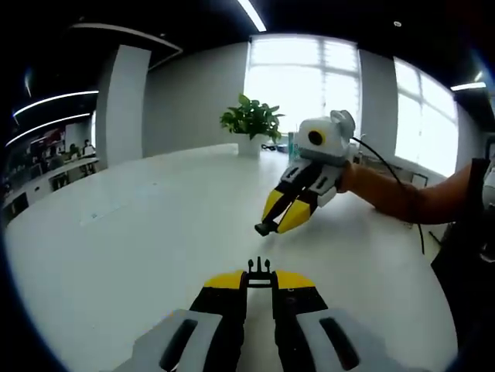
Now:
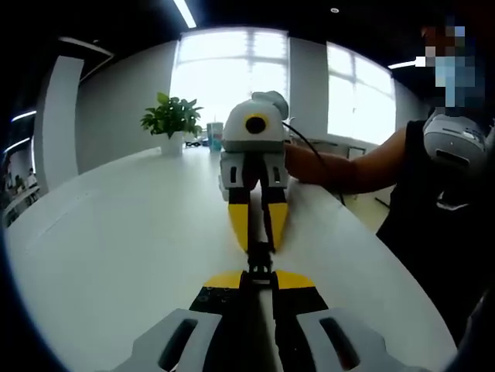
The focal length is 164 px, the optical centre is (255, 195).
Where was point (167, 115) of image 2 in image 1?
[249, 117]
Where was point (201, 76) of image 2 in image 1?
[275, 80]
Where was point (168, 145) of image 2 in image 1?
[247, 145]
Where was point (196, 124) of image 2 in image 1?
[278, 130]
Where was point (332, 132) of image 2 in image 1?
[399, 154]
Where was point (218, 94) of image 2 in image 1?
[292, 100]
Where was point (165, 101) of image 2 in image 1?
[247, 103]
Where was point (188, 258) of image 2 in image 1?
[306, 271]
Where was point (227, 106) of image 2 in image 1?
[301, 114]
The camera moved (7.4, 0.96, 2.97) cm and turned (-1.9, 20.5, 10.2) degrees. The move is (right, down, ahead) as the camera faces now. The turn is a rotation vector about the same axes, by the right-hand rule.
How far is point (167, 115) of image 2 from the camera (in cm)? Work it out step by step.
In image 1: (249, 117)
Lens distortion: too large to triangulate
Depth by eye: about 70.8 cm
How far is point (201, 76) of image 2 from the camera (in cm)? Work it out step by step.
In image 1: (275, 80)
Lens distortion: too large to triangulate
Depth by eye: about 182.8 cm
